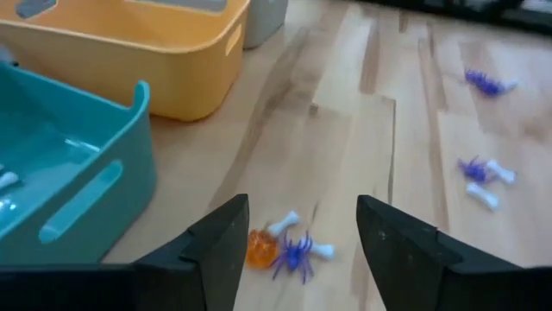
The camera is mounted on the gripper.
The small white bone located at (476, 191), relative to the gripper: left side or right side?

Right for the small white bone located at (476, 191).

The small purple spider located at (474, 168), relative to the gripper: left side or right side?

Right for the small purple spider located at (474, 168).

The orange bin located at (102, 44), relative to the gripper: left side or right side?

Left for the orange bin located at (102, 44).

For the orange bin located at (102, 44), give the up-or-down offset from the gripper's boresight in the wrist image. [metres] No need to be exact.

You need 0.06 m up.

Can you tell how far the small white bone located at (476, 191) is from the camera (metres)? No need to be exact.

Maybe 0.23 m.

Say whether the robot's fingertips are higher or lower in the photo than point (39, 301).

The robot's fingertips are higher in the photo.

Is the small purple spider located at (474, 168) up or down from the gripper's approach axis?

It's down in the gripper's frame.

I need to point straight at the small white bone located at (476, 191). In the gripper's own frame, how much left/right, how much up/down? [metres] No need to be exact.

Shift 0.15 m right and 0.05 m down.

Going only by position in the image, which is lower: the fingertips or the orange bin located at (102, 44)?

The fingertips are lower in the image.

